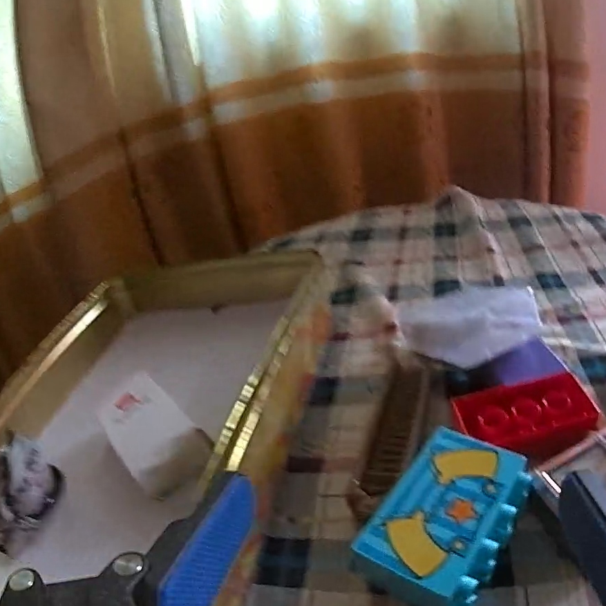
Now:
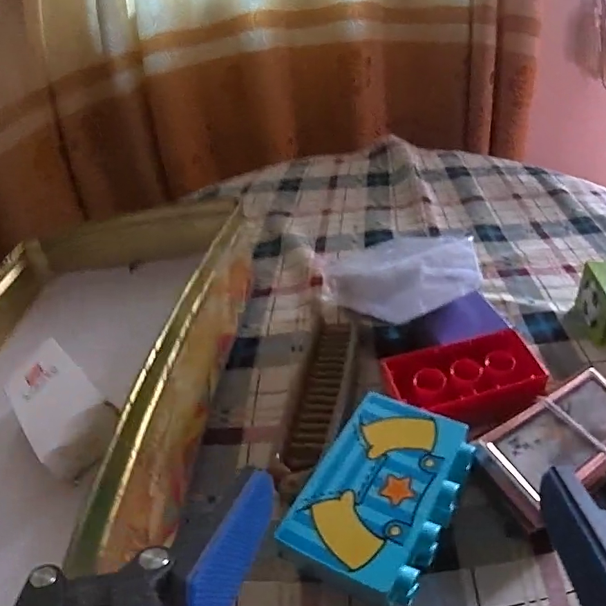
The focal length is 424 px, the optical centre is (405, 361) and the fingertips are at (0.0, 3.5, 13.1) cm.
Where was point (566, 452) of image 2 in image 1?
out of view
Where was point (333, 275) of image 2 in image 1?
[406, 322]
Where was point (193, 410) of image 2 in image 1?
[277, 440]
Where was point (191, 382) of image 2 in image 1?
[277, 415]
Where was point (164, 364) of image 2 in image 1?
[256, 398]
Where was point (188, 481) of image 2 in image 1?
[272, 502]
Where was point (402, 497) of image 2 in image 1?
[466, 516]
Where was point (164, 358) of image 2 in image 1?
[256, 393]
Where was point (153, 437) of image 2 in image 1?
[246, 462]
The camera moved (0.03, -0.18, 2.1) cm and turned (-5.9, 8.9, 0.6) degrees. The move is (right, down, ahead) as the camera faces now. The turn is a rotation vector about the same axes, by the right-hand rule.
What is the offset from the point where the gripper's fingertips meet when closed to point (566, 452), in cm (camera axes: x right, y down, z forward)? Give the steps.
In image 1: out of view, so can't triangulate
Estimated depth ≈ 14.6 cm
Right of the camera ≈ 6.0 cm
Down from the camera ≈ 3.4 cm
From the fingertips = (right, down, depth) - fingertips = (6.0, 3.4, 14.6) - (0.0, 3.5, 13.1) = (6.0, -0.1, 1.5) cm
Is that point where the fingertips would close? no
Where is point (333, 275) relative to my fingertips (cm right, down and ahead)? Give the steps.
In image 1: (406, 322)
Lens distortion: small
Without the rotation = (406, 322) rotated by (5.9, -8.9, -0.6) degrees = (338, 277)
Disparity in x = 338 - 333 = 5 px, too small to triangulate
Estimated depth ≈ 21.8 cm
Right of the camera = (x - centre x) · depth / focal length = (333 - 405) · 21.8 / 424 = -3.7 cm
Down from the camera = (y - centre y) · depth / focal length = (275 - 361) · 21.8 / 424 = -4.4 cm
From the fingertips = (right, down, depth) - fingertips = (-3.7, -4.4, 21.8) - (0.0, 3.5, 13.1) = (-3.7, -7.9, 8.7) cm
Is that point where the fingertips would close? no
